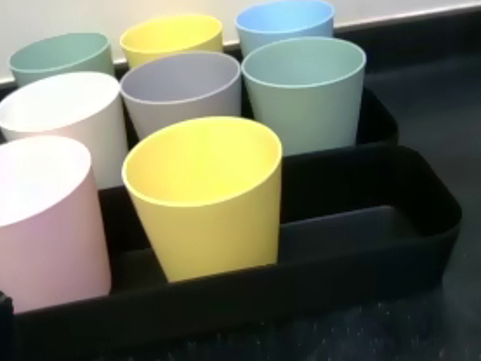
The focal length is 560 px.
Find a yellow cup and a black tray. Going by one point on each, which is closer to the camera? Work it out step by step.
Yellow cup: pixel (202, 169), depth ~ 32.0 cm
Black tray: pixel (372, 214), depth ~ 36.3 cm
Comparison: 32.0 < 36.3
Answer: yellow cup
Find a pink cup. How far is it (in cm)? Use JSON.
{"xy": [51, 268], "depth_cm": 26.8}
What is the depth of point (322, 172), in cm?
34.9
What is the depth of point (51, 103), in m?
0.390
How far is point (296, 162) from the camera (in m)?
0.344
